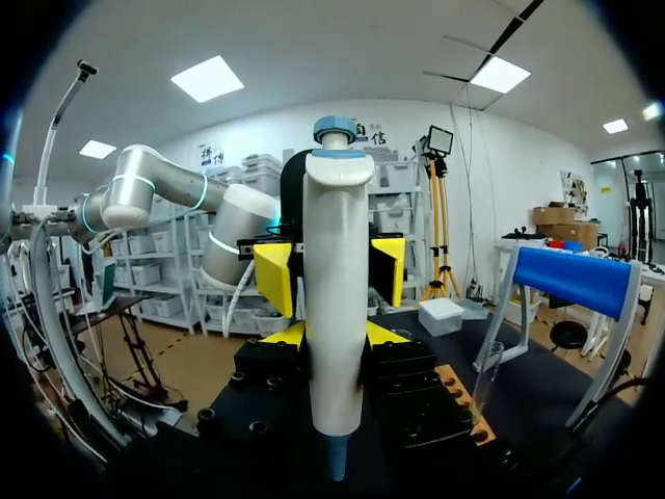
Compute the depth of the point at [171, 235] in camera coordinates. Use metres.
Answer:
approx. 1.98 m
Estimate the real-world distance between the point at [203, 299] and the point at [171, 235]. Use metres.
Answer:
approx. 0.83 m
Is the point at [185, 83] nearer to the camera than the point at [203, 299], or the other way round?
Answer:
the point at [185, 83]
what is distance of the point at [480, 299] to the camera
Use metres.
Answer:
approx. 2.26 m
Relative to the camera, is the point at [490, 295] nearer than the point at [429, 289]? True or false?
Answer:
false
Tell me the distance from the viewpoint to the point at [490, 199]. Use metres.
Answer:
approx. 2.30 m
